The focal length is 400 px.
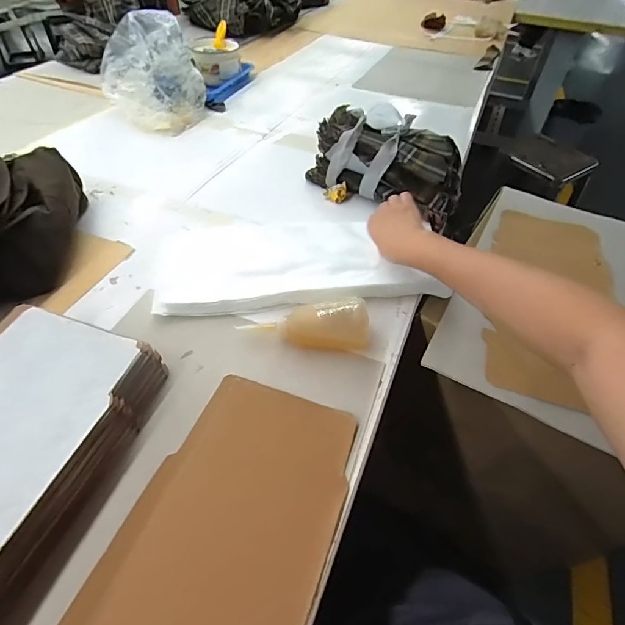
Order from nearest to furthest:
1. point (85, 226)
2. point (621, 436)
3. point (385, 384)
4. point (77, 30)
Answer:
point (621, 436)
point (385, 384)
point (85, 226)
point (77, 30)

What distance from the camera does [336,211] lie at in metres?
0.714

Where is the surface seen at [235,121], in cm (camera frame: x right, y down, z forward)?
(-19.2, -47.4, 99.4)

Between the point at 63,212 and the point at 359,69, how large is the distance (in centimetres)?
103.1

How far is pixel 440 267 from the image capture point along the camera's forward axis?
1.602 feet

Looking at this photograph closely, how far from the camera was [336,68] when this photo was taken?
125.1 centimetres

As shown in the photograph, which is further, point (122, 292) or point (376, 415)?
point (122, 292)

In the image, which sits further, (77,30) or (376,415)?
(77,30)

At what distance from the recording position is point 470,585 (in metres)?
0.517

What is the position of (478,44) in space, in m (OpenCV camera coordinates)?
(0.593, -0.956, 1.426)

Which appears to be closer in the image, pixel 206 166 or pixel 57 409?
pixel 57 409

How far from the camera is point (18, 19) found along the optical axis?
1.944m

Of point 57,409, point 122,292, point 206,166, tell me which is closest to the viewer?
point 57,409

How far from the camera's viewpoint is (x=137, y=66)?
92.4cm

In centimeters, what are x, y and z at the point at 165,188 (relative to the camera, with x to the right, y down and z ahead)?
(-27.7, -23.2, 75.2)

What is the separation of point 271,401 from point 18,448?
0.249m

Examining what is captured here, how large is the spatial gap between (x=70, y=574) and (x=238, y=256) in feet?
1.472

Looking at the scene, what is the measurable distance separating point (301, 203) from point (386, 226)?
0.234 meters

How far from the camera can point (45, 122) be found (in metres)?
0.944

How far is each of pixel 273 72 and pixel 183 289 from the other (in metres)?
0.932

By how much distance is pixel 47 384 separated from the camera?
16.55 inches

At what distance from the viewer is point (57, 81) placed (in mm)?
1078

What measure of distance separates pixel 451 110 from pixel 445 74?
33.0 cm
